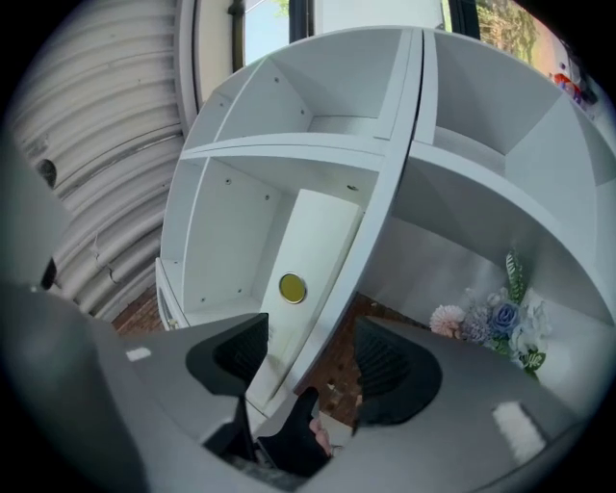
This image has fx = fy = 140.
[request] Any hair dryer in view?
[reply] no
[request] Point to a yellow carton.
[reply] yellow carton not found
